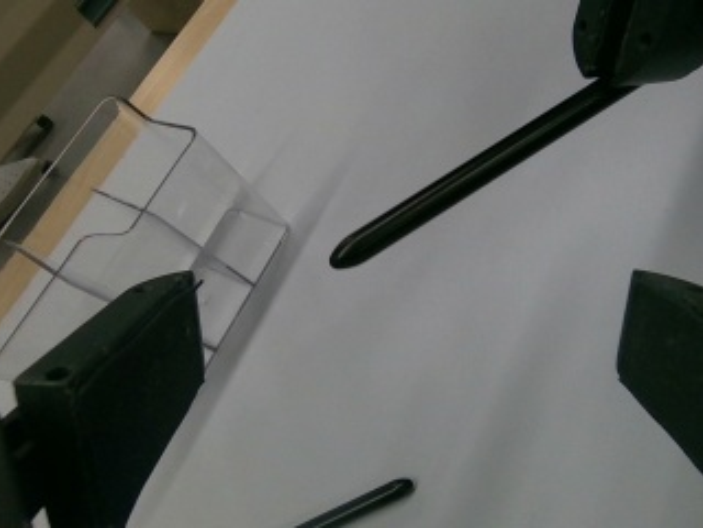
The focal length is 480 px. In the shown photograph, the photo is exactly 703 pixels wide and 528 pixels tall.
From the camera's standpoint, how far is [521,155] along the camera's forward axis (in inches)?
4.42

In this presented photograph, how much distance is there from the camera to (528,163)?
9.35 inches

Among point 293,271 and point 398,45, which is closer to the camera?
point 293,271

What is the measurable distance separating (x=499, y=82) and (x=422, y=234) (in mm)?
103

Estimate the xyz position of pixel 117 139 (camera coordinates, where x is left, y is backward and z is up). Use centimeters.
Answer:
(11.9, -24.4, 6.3)

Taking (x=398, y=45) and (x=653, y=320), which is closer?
(x=653, y=320)

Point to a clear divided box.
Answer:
(115, 240)

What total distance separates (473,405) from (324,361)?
0.249ft

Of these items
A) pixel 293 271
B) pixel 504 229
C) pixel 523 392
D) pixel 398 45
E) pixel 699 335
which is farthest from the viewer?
pixel 398 45

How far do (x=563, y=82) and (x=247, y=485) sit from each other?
259 mm

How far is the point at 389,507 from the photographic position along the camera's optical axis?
0.192m

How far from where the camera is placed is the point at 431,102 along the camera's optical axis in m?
0.284

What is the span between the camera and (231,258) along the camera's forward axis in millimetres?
254

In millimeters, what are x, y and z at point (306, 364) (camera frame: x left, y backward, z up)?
(22, -239, -50)

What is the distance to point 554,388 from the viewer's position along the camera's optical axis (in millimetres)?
187

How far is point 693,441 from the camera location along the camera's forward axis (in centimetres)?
7.5

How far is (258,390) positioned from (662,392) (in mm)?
196

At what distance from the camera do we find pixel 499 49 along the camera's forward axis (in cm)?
28.0
